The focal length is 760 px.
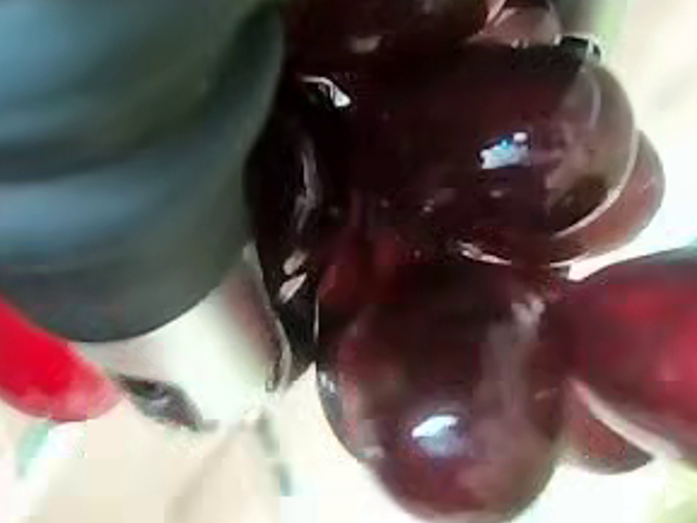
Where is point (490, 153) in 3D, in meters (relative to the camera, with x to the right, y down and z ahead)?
(0.015, -0.011, 0.081)

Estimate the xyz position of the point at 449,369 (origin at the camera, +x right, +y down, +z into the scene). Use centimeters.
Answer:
(1.1, 1.1, 8.0)

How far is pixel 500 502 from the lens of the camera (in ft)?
0.27

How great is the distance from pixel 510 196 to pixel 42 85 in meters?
0.05

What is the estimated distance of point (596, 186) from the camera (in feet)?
0.28

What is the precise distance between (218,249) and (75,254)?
0.042ft

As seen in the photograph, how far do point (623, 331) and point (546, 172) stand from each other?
1.8 centimetres

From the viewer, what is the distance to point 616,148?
0.08 meters

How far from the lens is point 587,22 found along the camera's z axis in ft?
0.40

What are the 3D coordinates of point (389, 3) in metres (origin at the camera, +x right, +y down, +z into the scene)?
(0.004, -0.027, 0.081)

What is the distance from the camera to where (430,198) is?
0.279 feet

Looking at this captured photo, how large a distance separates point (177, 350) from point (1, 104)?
0.03 meters

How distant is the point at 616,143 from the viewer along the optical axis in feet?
0.28

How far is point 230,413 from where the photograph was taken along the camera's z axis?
0.08 meters

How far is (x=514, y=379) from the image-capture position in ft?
0.26

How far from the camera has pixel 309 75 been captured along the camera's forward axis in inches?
3.55
